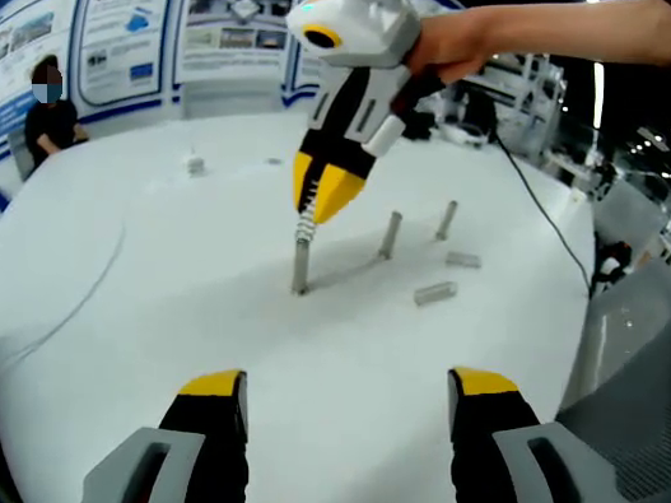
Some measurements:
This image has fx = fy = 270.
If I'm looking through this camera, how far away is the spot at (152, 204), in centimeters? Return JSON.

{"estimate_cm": 33.6}

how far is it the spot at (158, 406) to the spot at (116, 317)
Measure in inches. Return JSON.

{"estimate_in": 4.0}

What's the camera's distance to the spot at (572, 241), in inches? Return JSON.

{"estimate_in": 19.2}

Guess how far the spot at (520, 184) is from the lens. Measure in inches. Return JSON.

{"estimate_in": 31.2}

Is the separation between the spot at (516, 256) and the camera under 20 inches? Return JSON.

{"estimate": true}

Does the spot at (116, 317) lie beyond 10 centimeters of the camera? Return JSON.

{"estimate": true}

